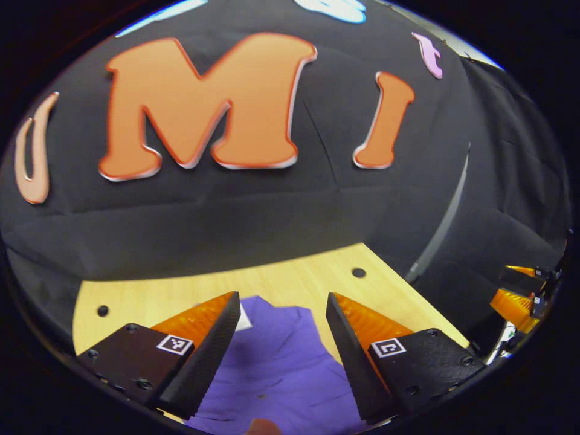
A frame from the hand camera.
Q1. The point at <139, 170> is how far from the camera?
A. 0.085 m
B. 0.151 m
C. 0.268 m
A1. C

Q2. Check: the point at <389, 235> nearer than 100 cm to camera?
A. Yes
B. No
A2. A

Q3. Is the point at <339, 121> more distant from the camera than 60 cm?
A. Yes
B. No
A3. B

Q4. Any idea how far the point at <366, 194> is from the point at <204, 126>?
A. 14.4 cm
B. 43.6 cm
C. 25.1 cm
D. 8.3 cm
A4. B

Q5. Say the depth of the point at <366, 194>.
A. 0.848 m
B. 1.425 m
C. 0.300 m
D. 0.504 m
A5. D

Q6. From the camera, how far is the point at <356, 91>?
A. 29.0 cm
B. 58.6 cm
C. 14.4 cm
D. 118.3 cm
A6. A

